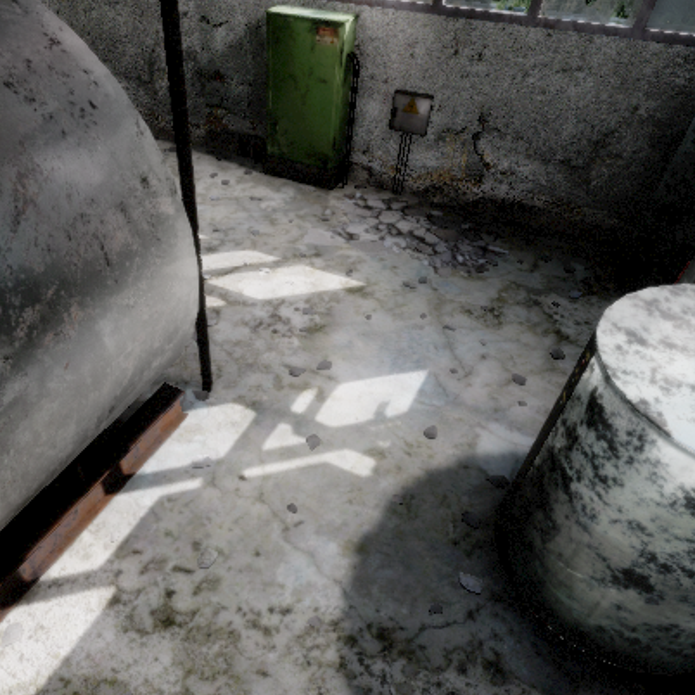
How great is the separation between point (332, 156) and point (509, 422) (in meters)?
5.96

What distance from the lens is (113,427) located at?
218 inches

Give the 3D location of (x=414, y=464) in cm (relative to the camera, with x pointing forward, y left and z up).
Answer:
(563, -65, -121)

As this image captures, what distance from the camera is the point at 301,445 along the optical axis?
5.65 m

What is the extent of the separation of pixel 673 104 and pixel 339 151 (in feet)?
15.6

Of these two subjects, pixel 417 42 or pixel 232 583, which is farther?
pixel 417 42

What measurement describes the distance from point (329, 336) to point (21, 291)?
14.5 feet

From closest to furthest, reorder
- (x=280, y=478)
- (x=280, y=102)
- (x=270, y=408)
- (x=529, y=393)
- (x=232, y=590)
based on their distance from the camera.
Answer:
1. (x=232, y=590)
2. (x=280, y=478)
3. (x=270, y=408)
4. (x=529, y=393)
5. (x=280, y=102)

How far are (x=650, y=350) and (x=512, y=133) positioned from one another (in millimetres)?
6420

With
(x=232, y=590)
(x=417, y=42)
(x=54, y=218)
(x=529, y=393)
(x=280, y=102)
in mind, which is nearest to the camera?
(x=54, y=218)

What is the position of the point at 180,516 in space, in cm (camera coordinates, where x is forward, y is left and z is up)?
(480, 155, -157)

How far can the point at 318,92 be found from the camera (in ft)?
31.5

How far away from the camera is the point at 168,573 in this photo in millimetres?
4350

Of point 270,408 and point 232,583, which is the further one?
point 270,408

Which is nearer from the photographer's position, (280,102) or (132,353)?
(132,353)

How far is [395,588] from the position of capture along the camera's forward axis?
4.53 m

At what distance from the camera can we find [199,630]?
4013 mm

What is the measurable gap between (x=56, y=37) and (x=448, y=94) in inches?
271

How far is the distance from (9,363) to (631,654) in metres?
4.72

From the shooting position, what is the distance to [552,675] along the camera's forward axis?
163 inches

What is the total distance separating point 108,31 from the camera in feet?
35.9

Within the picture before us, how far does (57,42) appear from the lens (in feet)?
11.9

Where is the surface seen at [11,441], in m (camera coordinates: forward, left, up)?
(3.05, 2.03, -0.57)
